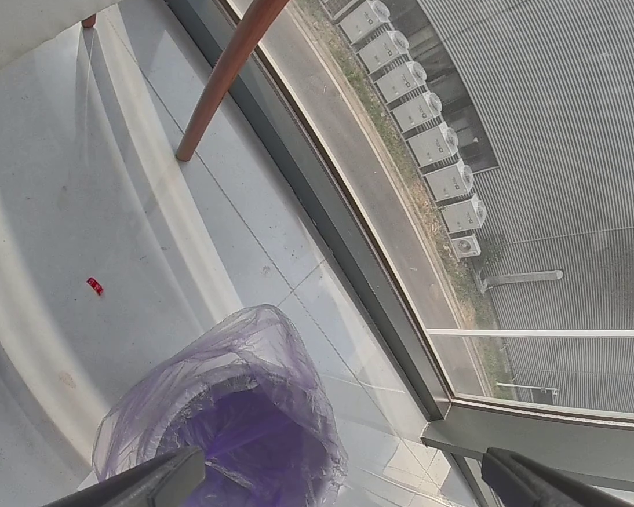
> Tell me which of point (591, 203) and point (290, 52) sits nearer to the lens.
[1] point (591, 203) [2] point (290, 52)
[1] point (591, 203)
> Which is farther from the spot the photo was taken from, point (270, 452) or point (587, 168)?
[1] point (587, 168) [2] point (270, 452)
[1] point (587, 168)
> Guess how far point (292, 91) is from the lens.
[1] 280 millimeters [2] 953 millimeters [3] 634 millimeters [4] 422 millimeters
[3] 634 millimeters
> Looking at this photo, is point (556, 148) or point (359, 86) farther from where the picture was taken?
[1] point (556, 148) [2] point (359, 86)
[2] point (359, 86)
